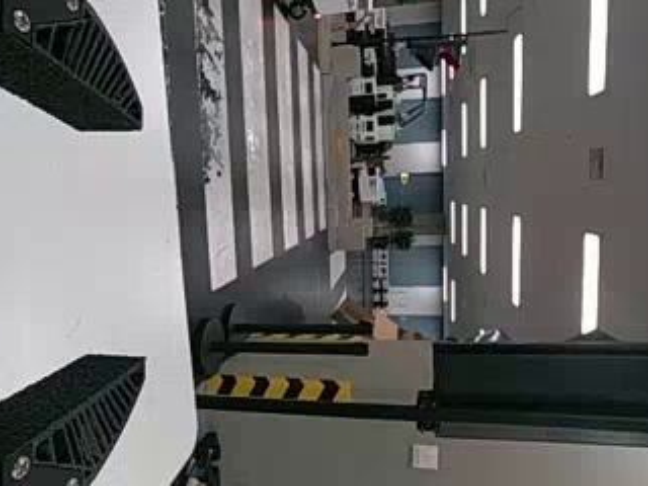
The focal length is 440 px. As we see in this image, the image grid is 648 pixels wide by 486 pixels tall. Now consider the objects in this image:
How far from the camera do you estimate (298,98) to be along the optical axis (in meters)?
4.83

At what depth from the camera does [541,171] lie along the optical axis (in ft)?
16.74

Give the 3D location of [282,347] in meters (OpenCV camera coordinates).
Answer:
(-0.221, 0.550, 2.317)

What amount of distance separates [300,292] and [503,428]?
3.40 m

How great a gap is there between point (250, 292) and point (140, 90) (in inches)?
106.82

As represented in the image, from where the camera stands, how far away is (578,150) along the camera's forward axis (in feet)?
13.40

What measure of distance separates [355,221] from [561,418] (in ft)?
21.82

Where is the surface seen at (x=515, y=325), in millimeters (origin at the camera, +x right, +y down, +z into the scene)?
(2656, 1142, 6231)

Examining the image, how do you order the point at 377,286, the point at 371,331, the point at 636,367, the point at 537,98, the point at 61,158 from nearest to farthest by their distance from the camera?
the point at 61,158 < the point at 636,367 < the point at 371,331 < the point at 537,98 < the point at 377,286

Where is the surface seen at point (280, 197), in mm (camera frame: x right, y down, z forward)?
(-400, -415, 3996)

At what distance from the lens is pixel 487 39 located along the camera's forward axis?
7.78 metres

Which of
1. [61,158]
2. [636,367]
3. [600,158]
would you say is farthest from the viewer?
[600,158]

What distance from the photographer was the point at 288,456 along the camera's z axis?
236.7 cm

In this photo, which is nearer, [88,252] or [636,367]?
[88,252]

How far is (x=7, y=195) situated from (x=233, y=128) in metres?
2.65

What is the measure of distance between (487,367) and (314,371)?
1.27m

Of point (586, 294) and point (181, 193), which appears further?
point (586, 294)

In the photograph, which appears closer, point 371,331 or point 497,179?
point 371,331

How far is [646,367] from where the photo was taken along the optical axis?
1423mm

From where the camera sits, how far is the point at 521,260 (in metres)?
5.93

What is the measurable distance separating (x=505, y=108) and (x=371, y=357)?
539.2 centimetres

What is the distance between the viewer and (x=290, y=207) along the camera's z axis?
440.0 cm

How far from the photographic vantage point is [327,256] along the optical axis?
655.4cm
